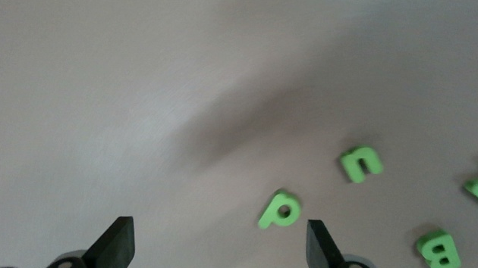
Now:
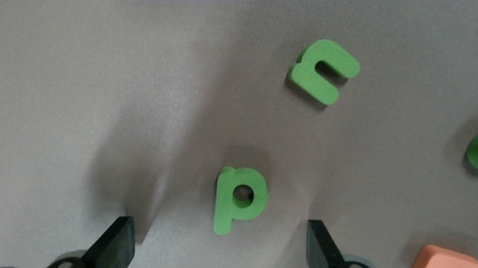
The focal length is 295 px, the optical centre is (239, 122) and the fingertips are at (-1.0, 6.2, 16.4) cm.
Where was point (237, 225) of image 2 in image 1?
[273, 226]
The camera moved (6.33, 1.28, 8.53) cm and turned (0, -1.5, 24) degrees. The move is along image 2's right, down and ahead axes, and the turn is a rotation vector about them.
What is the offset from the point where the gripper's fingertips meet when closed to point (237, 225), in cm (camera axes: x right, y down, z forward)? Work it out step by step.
In image 1: (273, 226)
Lens distortion: small
Corrected for the turn = (273, 226) rotated by (0, 1.5, -24) degrees = (320, 202)
Shift in x = 320 − 237 = 83 px
Pixels from centre = 320 − 239 = 81 px
Depth = (focal length × move right − pixels from centre × move ahead) / shift = (295 × 6.33 − 81 × 8.53) / 83 = (1867.35 − 690.93) / 83 = 1176.42 / 83 = 14.2 cm
Right of the camera = (x − centre x) × depth / focal length = (237 − 239) × 14.2 / 295 = -0.1 cm
Down from the camera = (y − centre y) × depth / focal length = (225 − 122) × 14.2 / 295 = 5.0 cm
Offset = (right, down, depth) − fingertips = (-0.1, 5.0, 14.2) − (-1.0, 6.2, 16.4) = (0.9, -1.2, -2.2) cm
Between the fingers? maybe
